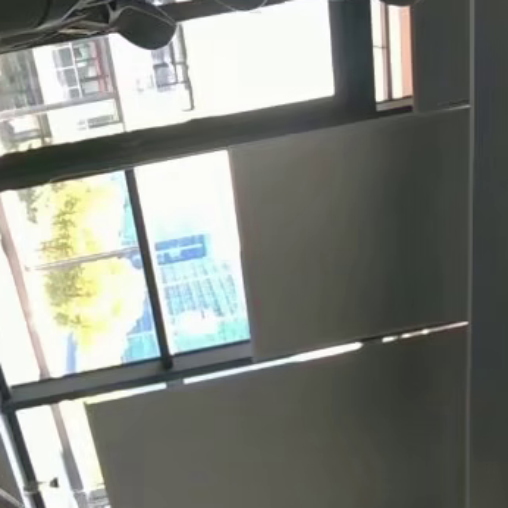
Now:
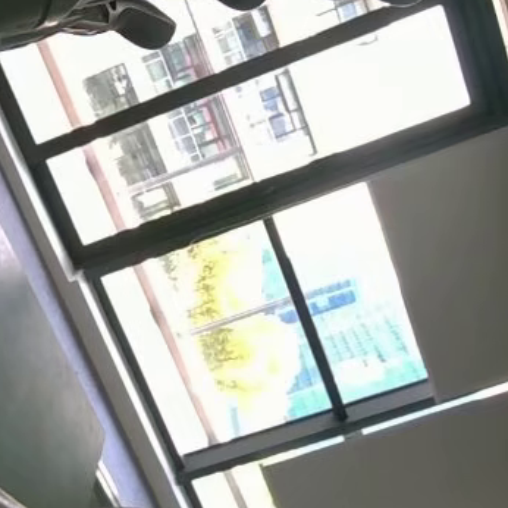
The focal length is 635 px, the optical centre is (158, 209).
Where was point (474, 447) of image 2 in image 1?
[279, 403]
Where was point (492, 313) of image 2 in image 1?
[316, 288]
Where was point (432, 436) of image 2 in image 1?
[245, 391]
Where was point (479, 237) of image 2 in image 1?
[318, 218]
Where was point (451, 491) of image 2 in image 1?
[253, 439]
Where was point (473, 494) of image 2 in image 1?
[271, 443]
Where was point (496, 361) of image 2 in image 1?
[312, 331]
